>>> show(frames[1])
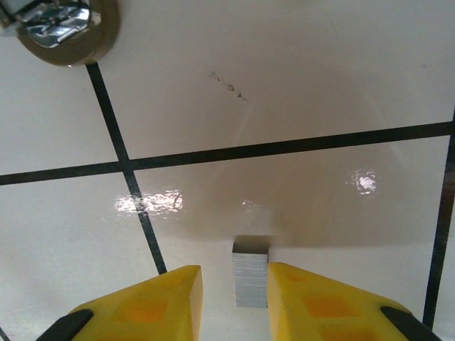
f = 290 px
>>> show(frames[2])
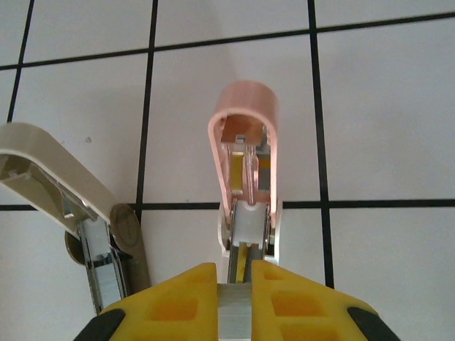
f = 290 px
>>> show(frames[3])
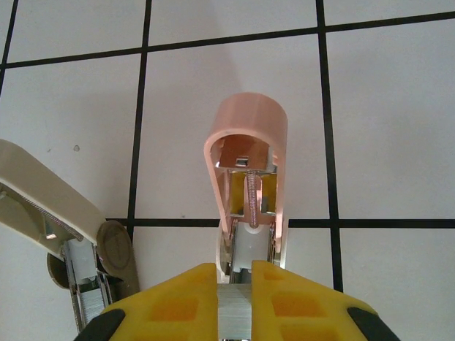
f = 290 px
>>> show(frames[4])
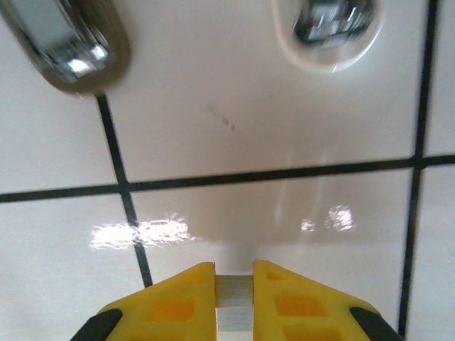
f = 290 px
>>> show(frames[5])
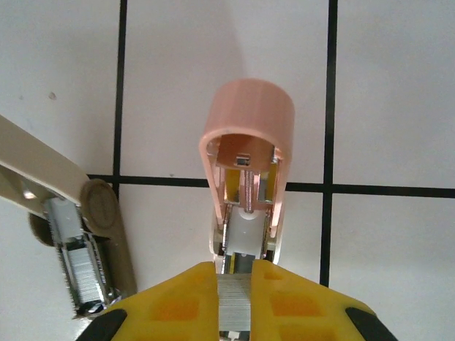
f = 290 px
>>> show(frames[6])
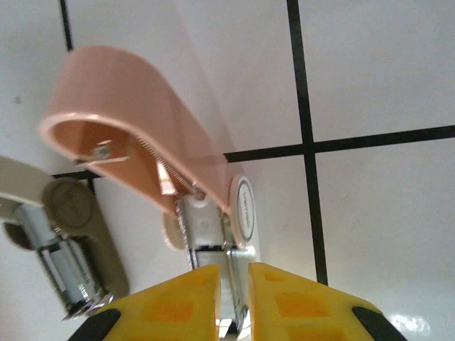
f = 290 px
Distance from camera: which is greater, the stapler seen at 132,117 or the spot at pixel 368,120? spot at pixel 368,120
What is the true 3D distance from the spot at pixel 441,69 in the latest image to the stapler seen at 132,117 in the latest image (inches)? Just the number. 3.8
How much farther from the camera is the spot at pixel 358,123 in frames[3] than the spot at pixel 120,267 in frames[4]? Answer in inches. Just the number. 0.9
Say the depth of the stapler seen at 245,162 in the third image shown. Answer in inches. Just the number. 3.0
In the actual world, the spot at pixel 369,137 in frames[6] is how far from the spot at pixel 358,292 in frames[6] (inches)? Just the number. 2.2
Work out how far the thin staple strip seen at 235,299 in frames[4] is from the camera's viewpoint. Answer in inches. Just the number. 3.6
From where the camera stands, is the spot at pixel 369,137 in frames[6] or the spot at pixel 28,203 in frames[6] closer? spot at pixel 369,137 in frames[6]
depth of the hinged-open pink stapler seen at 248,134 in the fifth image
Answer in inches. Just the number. 2.5
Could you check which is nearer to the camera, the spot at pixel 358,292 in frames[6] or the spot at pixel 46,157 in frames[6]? spot at pixel 358,292 in frames[6]
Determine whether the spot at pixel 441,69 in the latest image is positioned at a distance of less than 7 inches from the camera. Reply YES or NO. YES
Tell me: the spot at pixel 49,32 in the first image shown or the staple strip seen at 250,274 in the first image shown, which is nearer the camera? spot at pixel 49,32 in the first image shown
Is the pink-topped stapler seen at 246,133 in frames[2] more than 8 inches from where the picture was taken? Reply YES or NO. NO
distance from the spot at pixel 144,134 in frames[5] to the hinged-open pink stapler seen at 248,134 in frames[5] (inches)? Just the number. 3.5
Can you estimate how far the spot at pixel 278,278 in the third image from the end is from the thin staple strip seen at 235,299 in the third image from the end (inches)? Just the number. 0.8
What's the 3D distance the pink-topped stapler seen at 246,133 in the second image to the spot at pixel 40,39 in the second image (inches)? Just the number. 7.8
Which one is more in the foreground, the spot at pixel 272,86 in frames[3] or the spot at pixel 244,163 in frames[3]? spot at pixel 244,163 in frames[3]
